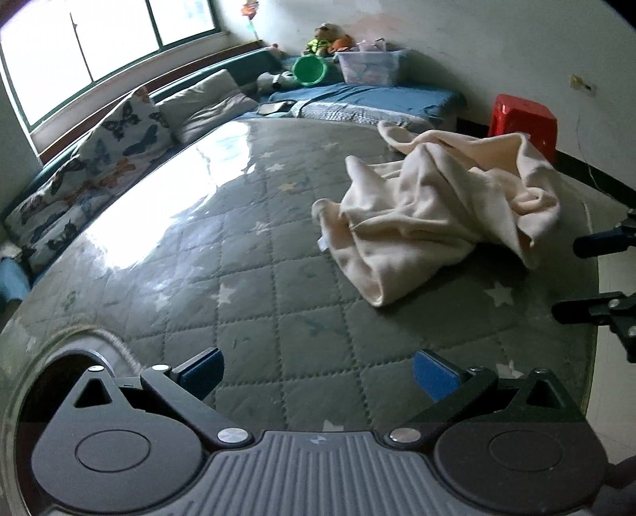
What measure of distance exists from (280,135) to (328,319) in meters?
0.349

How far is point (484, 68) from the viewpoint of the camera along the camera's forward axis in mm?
1167

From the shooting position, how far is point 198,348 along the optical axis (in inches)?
8.19

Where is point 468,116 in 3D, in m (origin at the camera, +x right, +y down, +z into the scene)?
(0.930, -1.008, 1.465)

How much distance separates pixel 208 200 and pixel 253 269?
5.85 inches

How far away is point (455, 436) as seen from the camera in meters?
0.054

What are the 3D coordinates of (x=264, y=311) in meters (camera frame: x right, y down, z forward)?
(-0.041, 0.025, 0.221)

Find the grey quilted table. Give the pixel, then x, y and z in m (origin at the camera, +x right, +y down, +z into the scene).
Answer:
[247, 302], at (-0.057, 0.019, 0.229)

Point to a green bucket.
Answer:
(309, 70)

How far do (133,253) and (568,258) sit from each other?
463 mm

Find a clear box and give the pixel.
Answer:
(372, 66)

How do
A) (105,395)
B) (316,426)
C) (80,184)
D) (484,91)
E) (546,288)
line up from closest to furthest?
(105,395) → (316,426) → (546,288) → (80,184) → (484,91)

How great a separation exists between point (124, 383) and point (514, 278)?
9.96 inches

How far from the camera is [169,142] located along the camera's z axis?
4.637 feet

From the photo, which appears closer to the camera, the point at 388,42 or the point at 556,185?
the point at 556,185

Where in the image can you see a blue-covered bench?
(366, 99)

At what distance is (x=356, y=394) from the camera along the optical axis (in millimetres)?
170

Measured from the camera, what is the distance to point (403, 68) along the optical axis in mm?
1389

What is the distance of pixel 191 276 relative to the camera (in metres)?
0.260

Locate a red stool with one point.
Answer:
(523,119)

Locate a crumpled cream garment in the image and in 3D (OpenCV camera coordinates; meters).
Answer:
[445, 210], at (0.097, -0.052, 0.207)

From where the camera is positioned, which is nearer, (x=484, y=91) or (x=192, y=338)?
(x=192, y=338)

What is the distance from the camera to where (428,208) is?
21.2 cm
